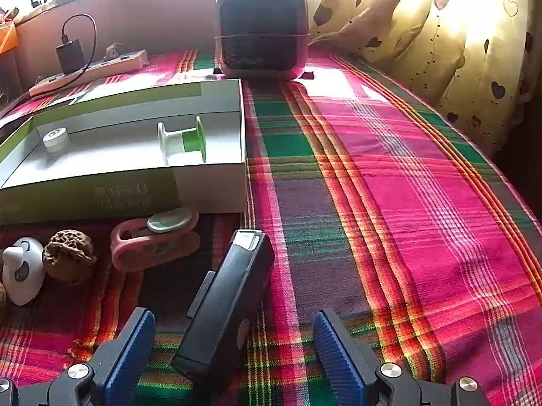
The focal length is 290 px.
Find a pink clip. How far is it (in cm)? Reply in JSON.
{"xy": [154, 240], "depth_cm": 13.7}
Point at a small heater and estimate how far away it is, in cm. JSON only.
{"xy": [262, 34], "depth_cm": 28.1}
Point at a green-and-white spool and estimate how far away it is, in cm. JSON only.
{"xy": [182, 142], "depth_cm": 19.8}
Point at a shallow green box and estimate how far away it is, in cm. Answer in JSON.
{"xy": [121, 200], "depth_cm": 16.2}
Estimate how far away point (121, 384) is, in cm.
7.5
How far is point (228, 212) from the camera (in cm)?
16.9
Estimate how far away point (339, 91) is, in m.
0.313
